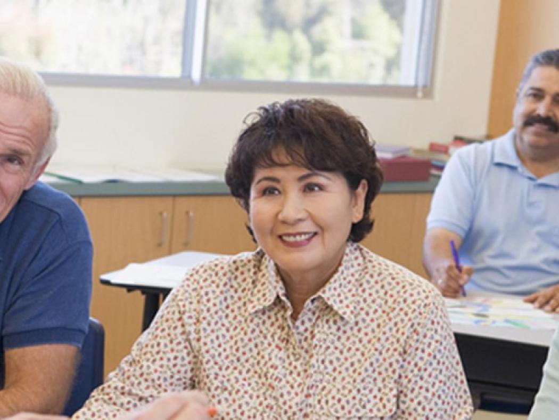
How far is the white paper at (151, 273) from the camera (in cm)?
447.2
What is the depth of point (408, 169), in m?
7.178
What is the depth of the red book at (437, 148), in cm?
779.4
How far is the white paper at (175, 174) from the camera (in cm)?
645.3
